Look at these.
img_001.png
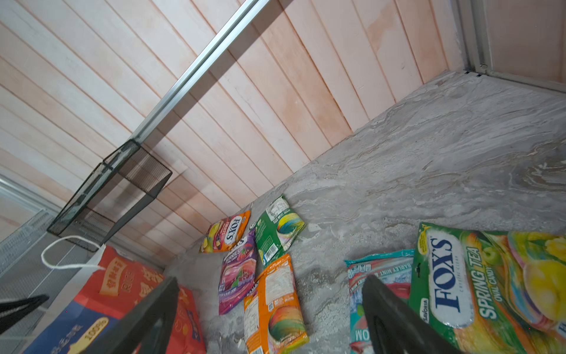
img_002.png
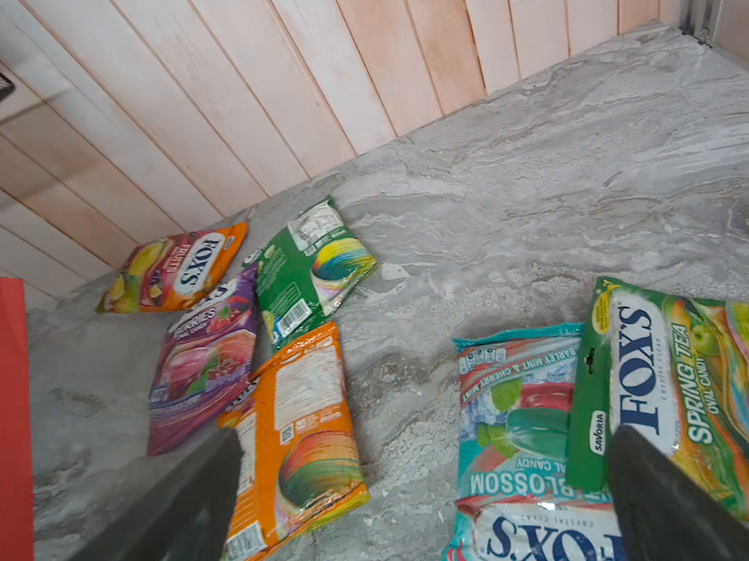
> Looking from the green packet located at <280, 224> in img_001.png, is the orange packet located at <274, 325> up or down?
down
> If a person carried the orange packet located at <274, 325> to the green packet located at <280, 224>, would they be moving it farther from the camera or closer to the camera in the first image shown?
farther
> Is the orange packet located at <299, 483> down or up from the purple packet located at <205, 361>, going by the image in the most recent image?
down
